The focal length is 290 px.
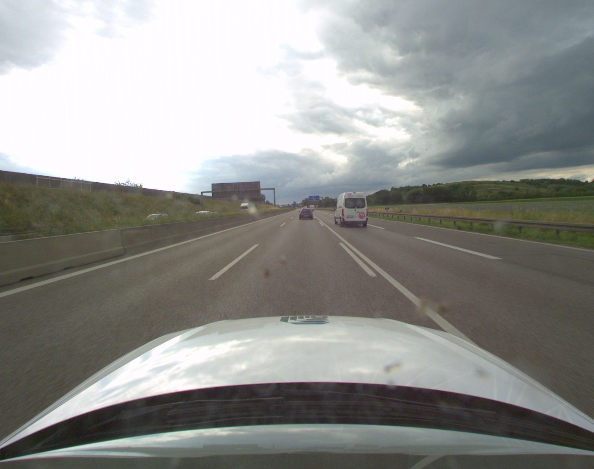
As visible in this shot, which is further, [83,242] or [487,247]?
[487,247]

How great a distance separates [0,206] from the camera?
32.5 meters

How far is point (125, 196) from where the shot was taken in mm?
60122

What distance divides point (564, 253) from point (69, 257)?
552 inches

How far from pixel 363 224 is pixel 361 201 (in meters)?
3.08

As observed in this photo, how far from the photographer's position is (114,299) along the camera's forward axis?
5.21m

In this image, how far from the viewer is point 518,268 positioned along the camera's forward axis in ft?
22.4

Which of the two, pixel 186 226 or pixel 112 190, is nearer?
pixel 186 226

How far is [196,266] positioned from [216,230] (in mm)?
13223

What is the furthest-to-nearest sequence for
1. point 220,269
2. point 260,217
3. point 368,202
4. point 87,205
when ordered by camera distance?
point 87,205 > point 260,217 > point 368,202 > point 220,269

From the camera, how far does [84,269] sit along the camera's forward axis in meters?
7.93

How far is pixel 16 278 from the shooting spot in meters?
6.56

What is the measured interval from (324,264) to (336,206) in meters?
17.7

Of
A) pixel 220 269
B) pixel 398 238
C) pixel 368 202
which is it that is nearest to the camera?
pixel 220 269

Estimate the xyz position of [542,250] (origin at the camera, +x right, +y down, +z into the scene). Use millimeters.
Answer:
(7900, 468, 9397)

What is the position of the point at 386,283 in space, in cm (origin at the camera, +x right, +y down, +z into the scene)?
(174, 91, 574)

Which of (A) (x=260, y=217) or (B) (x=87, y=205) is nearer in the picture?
(A) (x=260, y=217)

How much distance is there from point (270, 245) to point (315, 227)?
10734 mm

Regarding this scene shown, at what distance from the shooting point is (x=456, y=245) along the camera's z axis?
10.8 meters

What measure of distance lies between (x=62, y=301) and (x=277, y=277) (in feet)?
12.5

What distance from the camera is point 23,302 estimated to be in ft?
17.0

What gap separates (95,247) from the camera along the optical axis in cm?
909

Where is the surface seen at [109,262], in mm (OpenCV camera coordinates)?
(-5620, 797, 8930)
